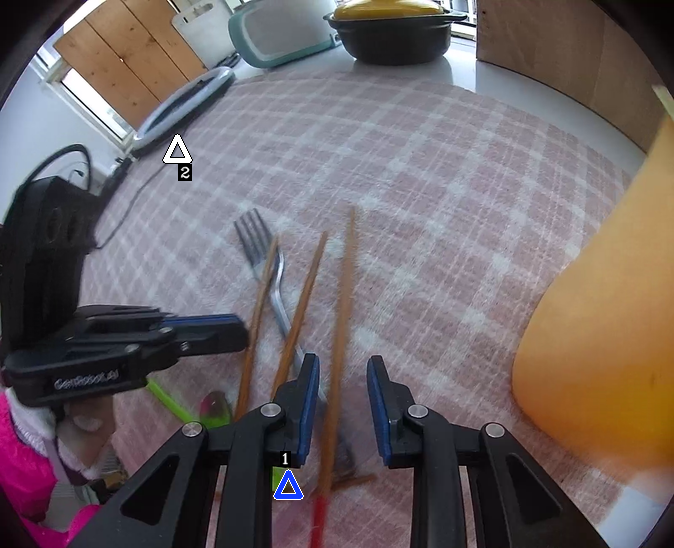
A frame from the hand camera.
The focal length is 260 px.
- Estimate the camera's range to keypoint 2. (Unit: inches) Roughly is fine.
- Close to 11 inches.
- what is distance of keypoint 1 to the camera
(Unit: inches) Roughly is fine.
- The camera is 5 inches from keypoint 1.
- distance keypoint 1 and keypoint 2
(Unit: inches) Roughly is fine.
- About 17 inches.
